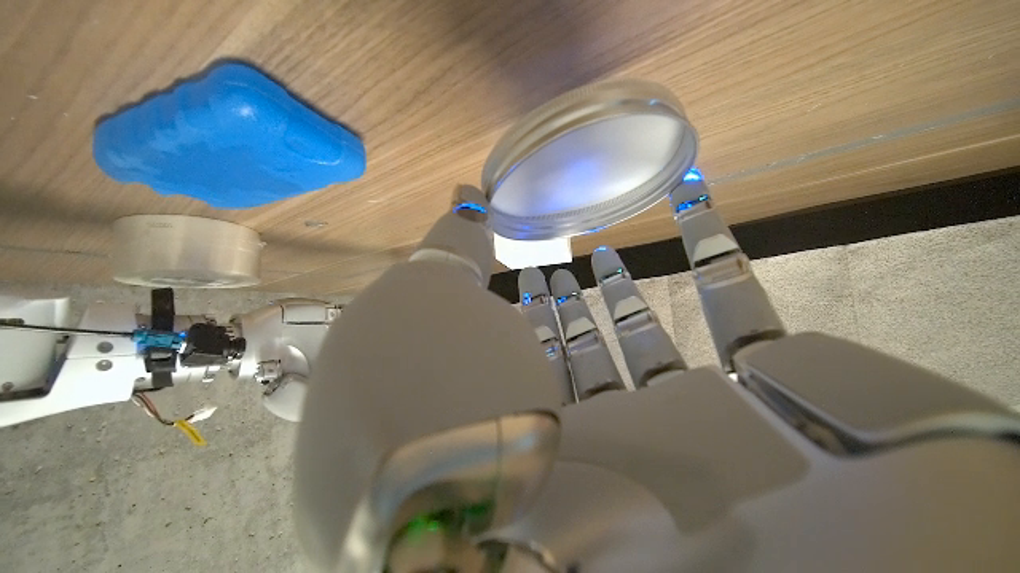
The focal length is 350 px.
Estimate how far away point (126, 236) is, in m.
0.33
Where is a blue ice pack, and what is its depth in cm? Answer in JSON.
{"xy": [223, 136], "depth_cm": 17.6}
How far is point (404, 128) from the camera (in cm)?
22.9
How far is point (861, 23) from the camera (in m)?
0.17
